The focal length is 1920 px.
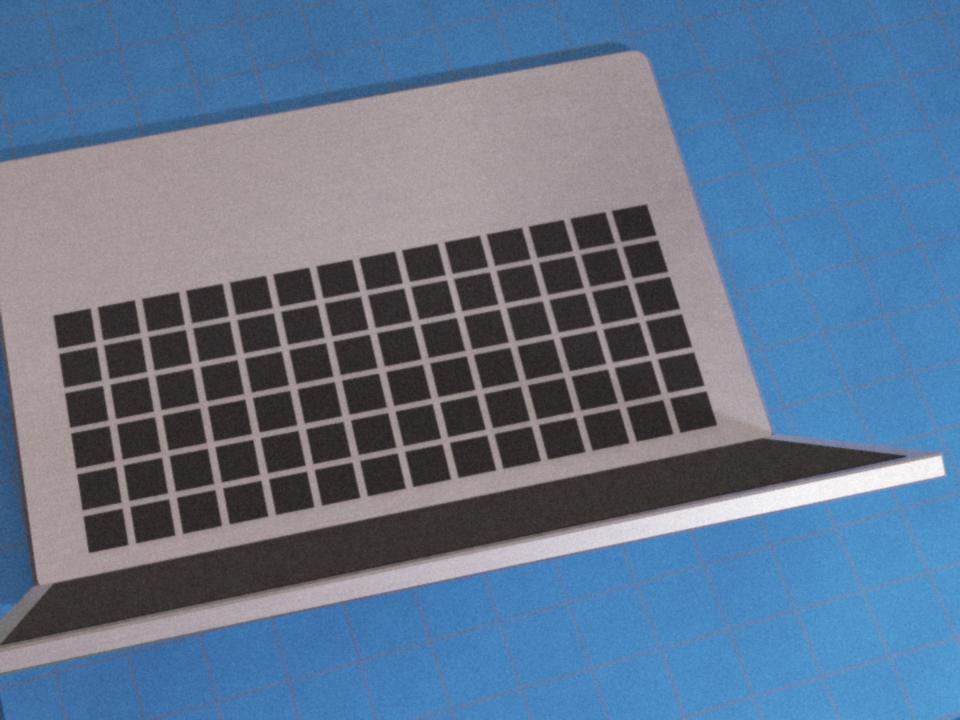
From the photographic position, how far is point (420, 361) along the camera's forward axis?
815 mm

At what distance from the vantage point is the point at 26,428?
797 millimetres

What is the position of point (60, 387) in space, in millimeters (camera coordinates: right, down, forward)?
(-176, 12, 806)

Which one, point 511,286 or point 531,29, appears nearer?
point 511,286

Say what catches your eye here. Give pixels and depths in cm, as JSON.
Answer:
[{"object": "laptop", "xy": [375, 357], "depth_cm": 81.5}]

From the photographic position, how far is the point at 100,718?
29.64 inches

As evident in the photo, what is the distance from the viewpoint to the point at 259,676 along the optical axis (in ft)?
2.501

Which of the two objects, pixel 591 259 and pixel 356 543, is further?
pixel 591 259

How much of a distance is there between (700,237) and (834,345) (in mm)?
75

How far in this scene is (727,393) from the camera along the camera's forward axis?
2.663 ft

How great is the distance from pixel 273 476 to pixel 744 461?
0.200 meters

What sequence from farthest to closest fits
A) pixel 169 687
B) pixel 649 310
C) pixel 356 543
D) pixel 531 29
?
pixel 531 29, pixel 649 310, pixel 169 687, pixel 356 543

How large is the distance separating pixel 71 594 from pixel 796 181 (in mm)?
381

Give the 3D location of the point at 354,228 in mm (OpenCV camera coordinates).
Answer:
(-55, -58, 845)

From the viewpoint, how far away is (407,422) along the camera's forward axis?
80.1 centimetres

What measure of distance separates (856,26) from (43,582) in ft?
1.501

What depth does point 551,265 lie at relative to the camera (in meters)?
0.838

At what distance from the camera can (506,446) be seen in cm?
79.7
